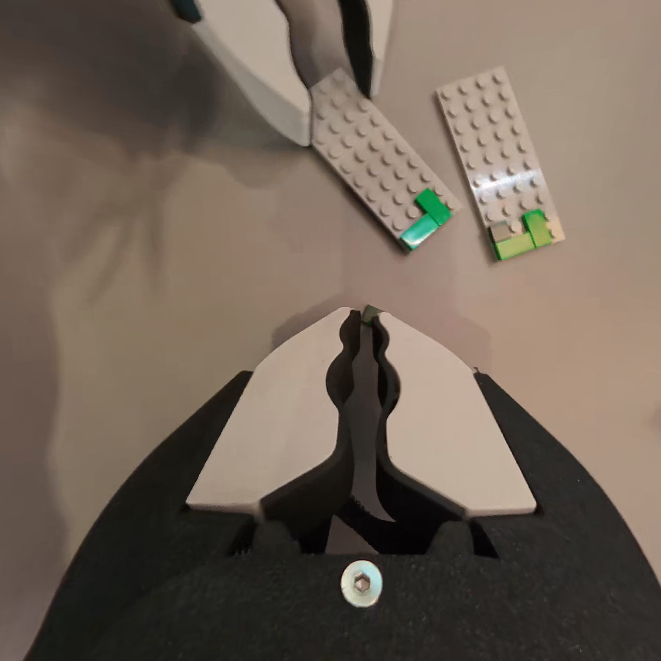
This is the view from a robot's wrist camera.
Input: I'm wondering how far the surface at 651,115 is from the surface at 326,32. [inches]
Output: approx. 6.0 in
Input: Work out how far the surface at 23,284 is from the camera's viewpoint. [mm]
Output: approx. 162 mm
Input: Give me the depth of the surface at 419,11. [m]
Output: approx. 0.158 m
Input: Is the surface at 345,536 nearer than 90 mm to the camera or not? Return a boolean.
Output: false
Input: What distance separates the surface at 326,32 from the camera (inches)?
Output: approx. 6.3 in
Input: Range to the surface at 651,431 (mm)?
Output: approx. 142 mm
